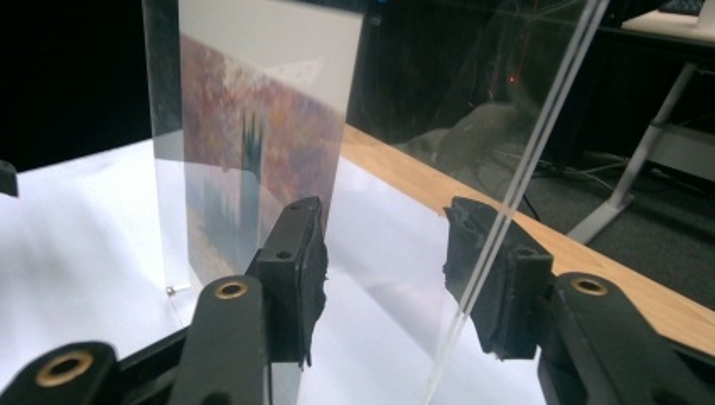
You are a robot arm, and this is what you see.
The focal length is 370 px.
depth of pixel (36, 199)
=> Approximately 42 cm.
whether pixel (714, 265) is farther from the viewer than pixel (616, 157)
Reply YES or NO.
=> NO.
Find how much deeper pixel (592, 64) is than pixel (125, 341) in this image.
=> by 119 cm
Which sits closer to the camera, pixel (24, 203) or pixel (623, 235), in this frame?
=> That's pixel (24, 203).
So how far is pixel (623, 235) from pixel (125, 341)?
=> 165 cm or so.
